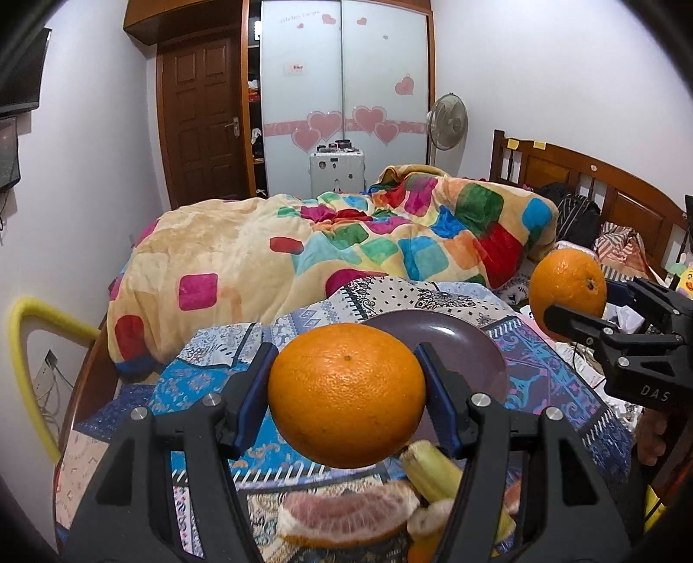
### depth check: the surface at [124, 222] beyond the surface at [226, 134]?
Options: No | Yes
No

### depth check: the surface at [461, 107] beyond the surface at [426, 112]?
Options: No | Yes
No

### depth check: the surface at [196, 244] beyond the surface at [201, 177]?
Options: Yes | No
No

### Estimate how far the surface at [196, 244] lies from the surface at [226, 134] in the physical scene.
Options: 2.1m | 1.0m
2.1m

